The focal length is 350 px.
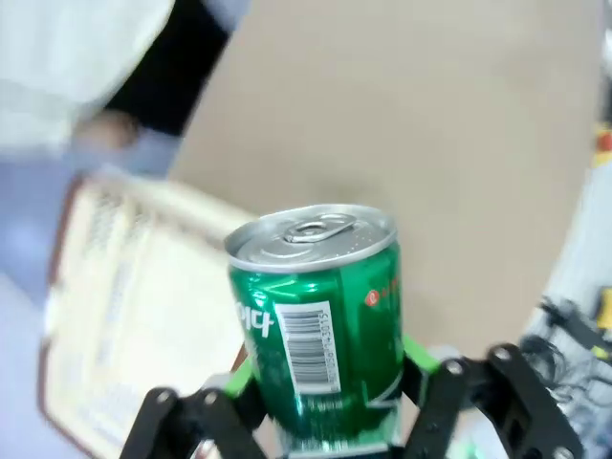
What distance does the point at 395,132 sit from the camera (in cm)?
45.5

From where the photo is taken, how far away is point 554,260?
1.411 feet

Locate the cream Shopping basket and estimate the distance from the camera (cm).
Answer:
(115,316), 48.8 cm

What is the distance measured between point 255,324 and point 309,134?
0.408 m

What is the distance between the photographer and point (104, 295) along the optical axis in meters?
0.436

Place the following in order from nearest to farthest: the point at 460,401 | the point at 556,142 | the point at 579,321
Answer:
1. the point at 460,401
2. the point at 556,142
3. the point at 579,321

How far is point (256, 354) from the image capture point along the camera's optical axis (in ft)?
0.347

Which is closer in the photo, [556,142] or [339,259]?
[339,259]

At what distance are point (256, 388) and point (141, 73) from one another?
55.8 centimetres

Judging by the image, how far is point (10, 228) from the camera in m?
1.430

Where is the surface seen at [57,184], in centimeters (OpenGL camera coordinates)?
(-121.6, 24.8, -137.1)

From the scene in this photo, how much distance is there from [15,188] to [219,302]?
177.2 centimetres

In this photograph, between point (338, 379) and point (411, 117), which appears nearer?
point (338, 379)

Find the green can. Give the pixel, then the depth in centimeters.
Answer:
(316,325), 9.4 centimeters

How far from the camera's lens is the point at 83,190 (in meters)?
0.314

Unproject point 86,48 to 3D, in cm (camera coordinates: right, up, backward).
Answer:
(-30.2, 25.5, -35.6)

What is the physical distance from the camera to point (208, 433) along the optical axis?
0.086 m

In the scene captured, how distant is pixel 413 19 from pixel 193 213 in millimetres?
426

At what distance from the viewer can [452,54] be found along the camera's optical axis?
1.425ft
